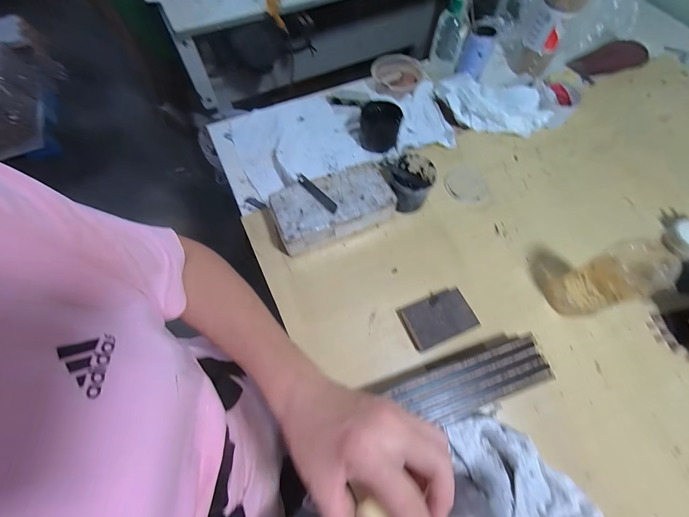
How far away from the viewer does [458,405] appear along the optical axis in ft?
1.26

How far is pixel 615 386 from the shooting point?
1.486 ft

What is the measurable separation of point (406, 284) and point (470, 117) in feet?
1.42

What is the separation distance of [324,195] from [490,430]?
1.337 feet

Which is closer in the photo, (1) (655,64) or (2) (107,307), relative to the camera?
(2) (107,307)

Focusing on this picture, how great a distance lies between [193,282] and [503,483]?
42.8 cm

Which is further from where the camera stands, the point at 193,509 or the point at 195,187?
the point at 195,187

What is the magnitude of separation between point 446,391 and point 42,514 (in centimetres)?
37.7

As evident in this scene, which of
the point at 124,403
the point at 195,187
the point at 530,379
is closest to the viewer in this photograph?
the point at 124,403

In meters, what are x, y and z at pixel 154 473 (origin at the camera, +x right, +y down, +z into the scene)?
(-0.132, 0.149, 0.209)

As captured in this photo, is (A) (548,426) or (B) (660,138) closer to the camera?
(A) (548,426)

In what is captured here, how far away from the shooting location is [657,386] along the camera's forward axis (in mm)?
458

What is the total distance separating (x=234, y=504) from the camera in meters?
0.30

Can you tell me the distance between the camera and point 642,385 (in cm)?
45.9

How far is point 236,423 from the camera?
335mm

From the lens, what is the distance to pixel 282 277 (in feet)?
1.71

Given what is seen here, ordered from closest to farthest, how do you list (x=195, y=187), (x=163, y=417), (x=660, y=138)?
(x=163, y=417) → (x=660, y=138) → (x=195, y=187)

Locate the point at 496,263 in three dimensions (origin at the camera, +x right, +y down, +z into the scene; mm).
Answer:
(270, 10, 537)

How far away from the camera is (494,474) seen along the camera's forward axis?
1.172 ft

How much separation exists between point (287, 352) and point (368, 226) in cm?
32.7

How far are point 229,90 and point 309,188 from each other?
1235 millimetres

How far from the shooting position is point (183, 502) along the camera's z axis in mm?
231

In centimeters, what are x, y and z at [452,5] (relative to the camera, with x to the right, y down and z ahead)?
(23.0, -54.0, 64.3)
